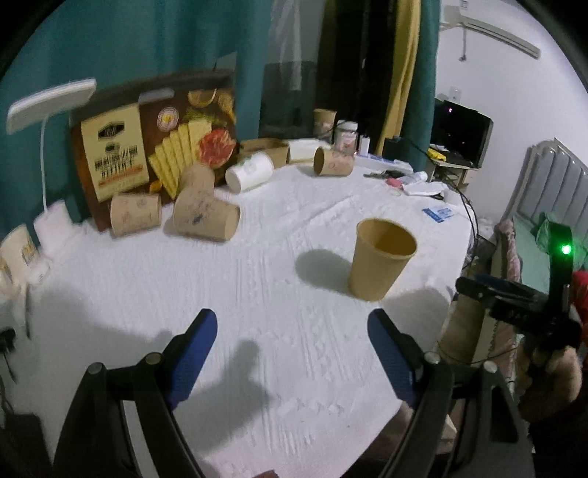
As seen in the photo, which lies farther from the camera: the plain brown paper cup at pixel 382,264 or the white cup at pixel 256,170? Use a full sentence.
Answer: Comparing the white cup at pixel 256,170 and the plain brown paper cup at pixel 382,264, the more distant object is the white cup.
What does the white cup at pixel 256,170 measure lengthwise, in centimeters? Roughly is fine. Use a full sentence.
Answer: The longest side of the white cup at pixel 256,170 is approximately 10 centimeters.
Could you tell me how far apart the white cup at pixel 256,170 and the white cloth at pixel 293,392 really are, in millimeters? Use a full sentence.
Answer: Taking depth into account, the white cup at pixel 256,170 and the white cloth at pixel 293,392 are 400 millimeters apart.
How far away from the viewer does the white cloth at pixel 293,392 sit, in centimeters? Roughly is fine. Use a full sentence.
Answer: Measured from the camera, the white cloth at pixel 293,392 is 17 centimeters away.
